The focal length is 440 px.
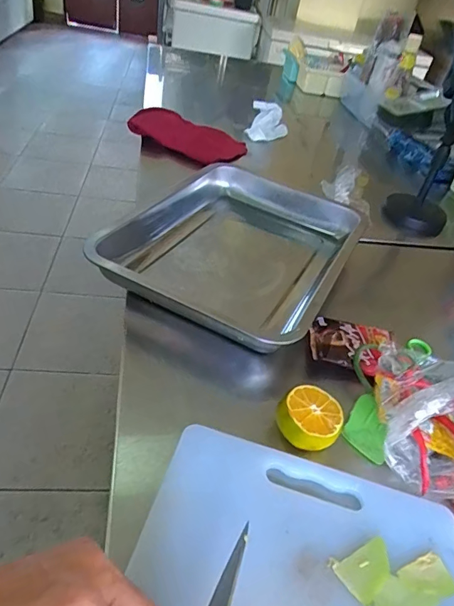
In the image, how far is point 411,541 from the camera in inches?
13.09

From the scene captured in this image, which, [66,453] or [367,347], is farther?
[66,453]

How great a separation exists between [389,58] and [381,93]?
95mm

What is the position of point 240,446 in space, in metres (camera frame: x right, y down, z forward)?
(0.011, 0.118, 0.365)

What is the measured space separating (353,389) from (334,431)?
111 millimetres

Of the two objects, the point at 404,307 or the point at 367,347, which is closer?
the point at 367,347

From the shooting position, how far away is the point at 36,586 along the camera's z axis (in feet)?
0.701

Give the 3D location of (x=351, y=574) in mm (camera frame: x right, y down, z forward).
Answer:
(86, 187, 305)

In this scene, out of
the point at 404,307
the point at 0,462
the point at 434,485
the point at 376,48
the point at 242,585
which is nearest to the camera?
the point at 242,585

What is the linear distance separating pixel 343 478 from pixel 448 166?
840 mm

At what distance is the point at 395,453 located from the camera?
14.64 inches

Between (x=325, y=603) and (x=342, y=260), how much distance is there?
377mm

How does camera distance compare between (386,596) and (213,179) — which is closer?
(386,596)

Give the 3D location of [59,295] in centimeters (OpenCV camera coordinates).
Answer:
(-64.7, -2.8, 170.5)

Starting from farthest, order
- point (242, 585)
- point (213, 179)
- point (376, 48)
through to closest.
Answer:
point (376, 48) → point (213, 179) → point (242, 585)

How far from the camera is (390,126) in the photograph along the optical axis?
1.179 metres

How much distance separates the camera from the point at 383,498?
0.358 m

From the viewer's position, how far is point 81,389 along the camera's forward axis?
4.548 feet

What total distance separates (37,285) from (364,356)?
1.423 metres

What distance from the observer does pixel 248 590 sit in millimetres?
283

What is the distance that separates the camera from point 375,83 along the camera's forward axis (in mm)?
1370

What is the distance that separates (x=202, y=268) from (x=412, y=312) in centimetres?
58.6

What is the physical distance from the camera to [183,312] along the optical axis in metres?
0.466
